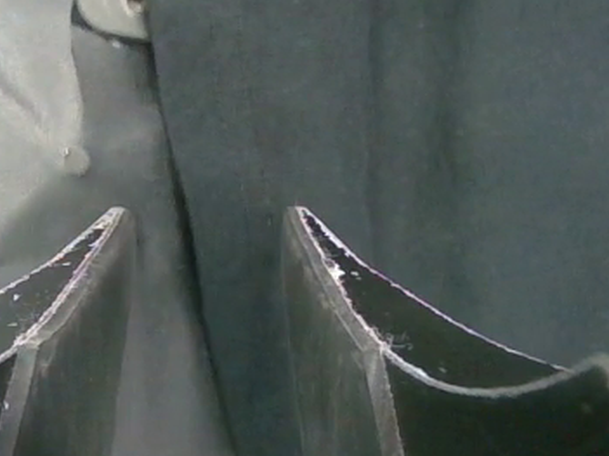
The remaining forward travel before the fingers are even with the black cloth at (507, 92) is 58 millimeters.
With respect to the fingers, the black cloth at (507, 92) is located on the right.
